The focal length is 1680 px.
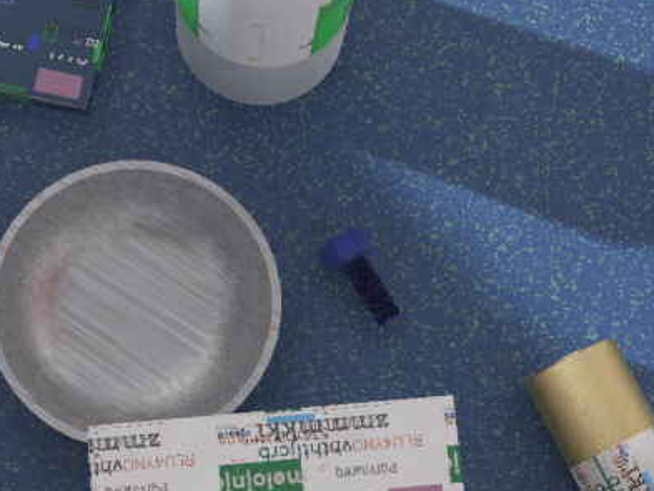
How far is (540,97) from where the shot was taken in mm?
605

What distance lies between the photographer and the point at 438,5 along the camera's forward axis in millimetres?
610

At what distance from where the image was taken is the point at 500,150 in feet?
1.97

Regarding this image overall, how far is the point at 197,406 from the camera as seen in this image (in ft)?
1.83

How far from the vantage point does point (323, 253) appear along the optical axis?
57.5cm

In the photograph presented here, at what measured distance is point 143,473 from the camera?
396mm

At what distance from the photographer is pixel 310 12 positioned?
1.697 feet

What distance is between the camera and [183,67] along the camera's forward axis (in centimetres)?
59.7
